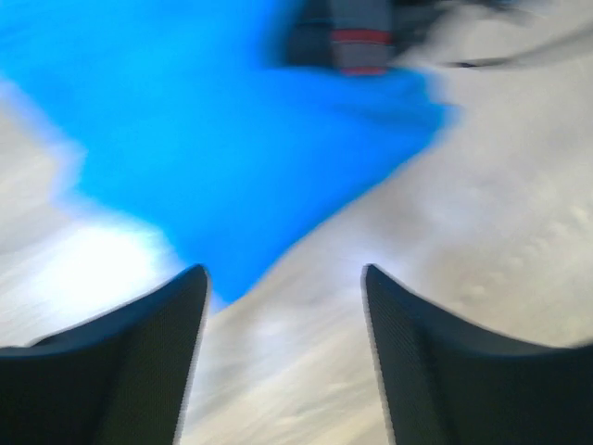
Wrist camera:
What depth would a depth sensor at the camera report for the surface at <455, 110> (inches)? Roughly is fine.
=> 11 in
Less than 1 in between the lens and the surface at <91, 407>? Return a boolean.
=> false
Give me the depth of the surface at <575, 173>. (Unit: inches) Roughly is fine.
=> 12 in
the surface at <98, 336> or the surface at <331, 189> nearer to camera
=> the surface at <98, 336>
Compute the norm of the vector from the surface at <455, 110> to the surface at <91, 407>. (Unit: inches) Roughly is fine.
=> 12 in
Estimate the camera's range to the surface at <350, 258>. (Unit: inches) Roughly is fine.
=> 11 in
